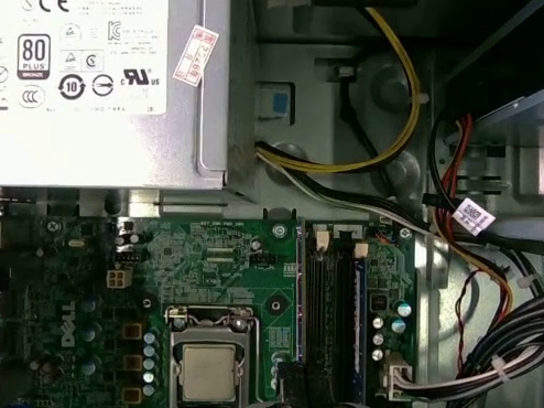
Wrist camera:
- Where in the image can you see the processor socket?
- (208, 371)
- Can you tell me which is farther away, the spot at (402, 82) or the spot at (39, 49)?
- the spot at (402, 82)
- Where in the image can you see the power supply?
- (61, 62)
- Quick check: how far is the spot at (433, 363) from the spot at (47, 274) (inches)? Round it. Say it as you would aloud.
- nine inches
